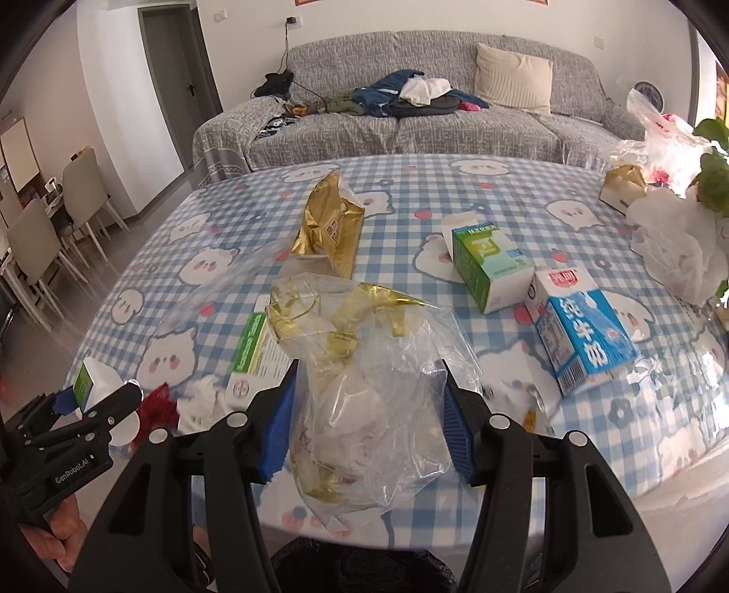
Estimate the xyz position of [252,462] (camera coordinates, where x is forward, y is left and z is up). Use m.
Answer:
(0.063, 0.033, -0.045)

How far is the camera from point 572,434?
0.06 meters

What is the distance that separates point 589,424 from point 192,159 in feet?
12.01

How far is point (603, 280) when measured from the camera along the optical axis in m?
0.25

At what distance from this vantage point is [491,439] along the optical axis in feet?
0.23

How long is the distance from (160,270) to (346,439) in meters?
0.45

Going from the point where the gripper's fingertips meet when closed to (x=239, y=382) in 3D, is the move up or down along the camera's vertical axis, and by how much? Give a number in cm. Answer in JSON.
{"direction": "down", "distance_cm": 3.2}

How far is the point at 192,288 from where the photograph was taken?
324 millimetres

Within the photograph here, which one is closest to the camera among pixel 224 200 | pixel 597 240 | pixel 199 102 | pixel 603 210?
pixel 597 240

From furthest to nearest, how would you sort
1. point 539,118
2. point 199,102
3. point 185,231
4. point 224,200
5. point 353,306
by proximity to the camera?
point 199,102 → point 539,118 → point 224,200 → point 185,231 → point 353,306

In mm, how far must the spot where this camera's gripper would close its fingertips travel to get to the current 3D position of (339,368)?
26

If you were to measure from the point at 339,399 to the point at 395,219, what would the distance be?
0.979 feet

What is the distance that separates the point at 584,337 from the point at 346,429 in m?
0.19

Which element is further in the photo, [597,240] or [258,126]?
[258,126]

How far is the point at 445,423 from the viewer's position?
9.7cm

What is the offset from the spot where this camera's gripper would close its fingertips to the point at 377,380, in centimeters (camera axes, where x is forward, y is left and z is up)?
(-2.2, -0.1, 0.4)

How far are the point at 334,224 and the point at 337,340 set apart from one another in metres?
0.23

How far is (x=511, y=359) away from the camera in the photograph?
8.36 inches

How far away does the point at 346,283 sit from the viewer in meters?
0.13

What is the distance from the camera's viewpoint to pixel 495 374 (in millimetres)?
206

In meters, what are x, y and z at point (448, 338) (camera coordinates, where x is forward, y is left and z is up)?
(0.124, -0.035, -0.019)

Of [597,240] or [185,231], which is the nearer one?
[597,240]

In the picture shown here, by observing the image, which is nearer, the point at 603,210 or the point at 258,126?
the point at 603,210

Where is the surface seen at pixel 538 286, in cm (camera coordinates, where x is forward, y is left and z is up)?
(21.7, -14.6, 0.9)

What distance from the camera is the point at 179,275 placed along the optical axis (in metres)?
0.35

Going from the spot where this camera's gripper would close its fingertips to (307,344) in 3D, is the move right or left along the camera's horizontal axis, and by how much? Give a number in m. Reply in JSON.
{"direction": "left", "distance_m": 0.028}

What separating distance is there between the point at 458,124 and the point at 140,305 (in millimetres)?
1066
